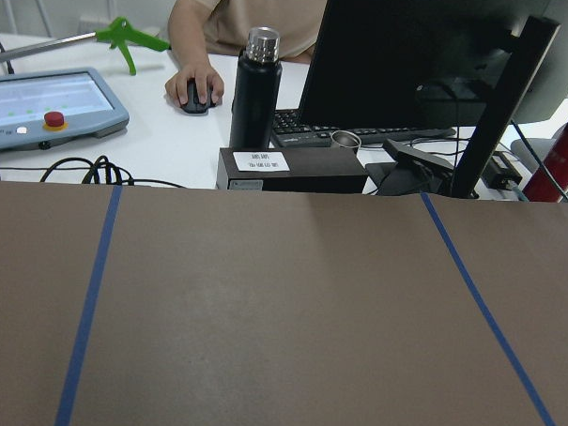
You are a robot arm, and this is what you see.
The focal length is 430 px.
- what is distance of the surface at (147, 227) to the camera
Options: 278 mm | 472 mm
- 472 mm
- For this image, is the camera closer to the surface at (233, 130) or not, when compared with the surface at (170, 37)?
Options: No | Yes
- Yes
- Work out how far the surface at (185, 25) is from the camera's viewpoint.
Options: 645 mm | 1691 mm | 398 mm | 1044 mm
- 1044 mm
